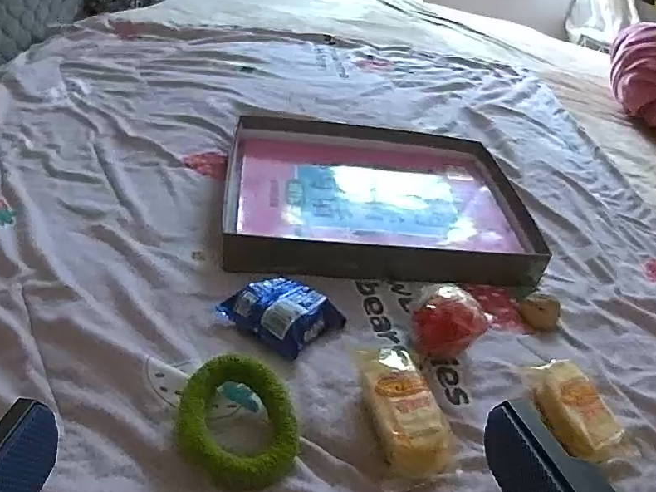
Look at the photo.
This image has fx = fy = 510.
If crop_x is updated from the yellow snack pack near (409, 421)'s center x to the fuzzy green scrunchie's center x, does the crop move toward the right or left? Left
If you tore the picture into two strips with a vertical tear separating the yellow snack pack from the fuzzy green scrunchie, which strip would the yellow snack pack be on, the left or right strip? Right
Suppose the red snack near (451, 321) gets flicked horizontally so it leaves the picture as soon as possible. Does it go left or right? Right
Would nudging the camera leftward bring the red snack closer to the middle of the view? No
